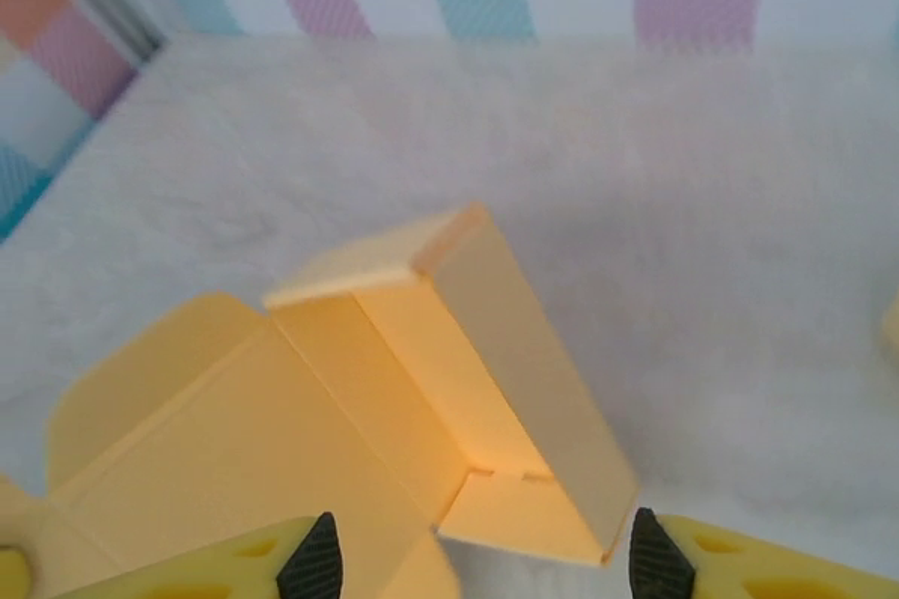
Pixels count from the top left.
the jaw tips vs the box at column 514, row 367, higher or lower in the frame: lower
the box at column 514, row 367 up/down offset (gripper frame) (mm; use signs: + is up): -33
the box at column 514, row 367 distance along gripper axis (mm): 111
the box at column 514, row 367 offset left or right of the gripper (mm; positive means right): +12
